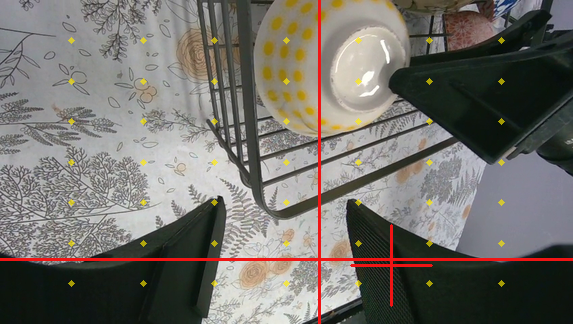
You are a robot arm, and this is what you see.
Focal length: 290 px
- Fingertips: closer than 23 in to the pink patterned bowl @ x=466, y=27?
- yes
